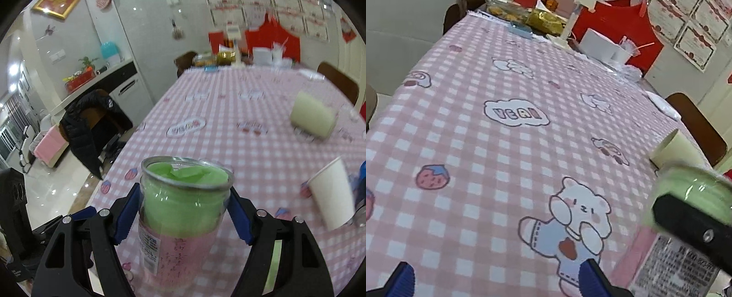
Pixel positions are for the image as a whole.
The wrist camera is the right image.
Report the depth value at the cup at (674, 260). approx. 0.118 metres
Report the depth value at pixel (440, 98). approx. 0.283 metres
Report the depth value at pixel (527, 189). approx. 0.243 metres
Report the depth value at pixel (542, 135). approx. 0.323 metres
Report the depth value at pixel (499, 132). approx. 0.289 metres
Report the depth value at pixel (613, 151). approx. 0.398 metres
